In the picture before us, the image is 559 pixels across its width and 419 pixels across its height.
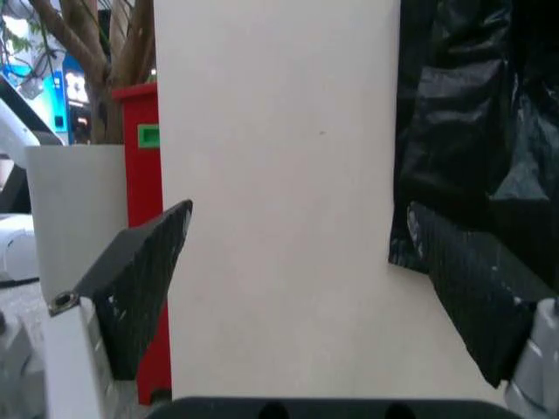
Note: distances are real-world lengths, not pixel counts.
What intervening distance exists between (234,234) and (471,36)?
15.56 inches

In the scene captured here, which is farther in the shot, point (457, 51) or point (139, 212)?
point (139, 212)

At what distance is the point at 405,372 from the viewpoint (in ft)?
1.52

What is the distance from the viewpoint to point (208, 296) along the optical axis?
0.49 m

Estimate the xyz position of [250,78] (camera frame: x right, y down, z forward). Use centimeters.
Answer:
(-4.2, -15.7, 44.7)

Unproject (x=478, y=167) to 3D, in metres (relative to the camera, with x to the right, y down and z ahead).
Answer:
(0.266, -0.044, 0.373)

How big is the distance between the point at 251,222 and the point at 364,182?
0.19m

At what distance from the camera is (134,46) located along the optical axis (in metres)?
0.79

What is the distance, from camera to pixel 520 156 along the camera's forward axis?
35.8cm

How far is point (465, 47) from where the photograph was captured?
369 millimetres

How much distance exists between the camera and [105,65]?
0.81 meters

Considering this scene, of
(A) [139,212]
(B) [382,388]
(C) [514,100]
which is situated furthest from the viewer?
(A) [139,212]

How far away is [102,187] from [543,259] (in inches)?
33.11

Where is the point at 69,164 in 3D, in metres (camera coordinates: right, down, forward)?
(-0.492, -0.084, 0.671)

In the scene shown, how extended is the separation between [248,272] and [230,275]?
1.26 inches

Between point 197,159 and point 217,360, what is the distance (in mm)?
266

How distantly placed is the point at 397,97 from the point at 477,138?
0.11 m

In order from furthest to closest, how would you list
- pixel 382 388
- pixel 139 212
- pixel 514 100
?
pixel 139 212 → pixel 382 388 → pixel 514 100

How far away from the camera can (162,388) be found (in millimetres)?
645

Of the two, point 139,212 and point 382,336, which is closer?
point 382,336

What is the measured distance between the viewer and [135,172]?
0.63 meters

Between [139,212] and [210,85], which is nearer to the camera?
[210,85]

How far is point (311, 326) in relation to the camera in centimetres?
47.6
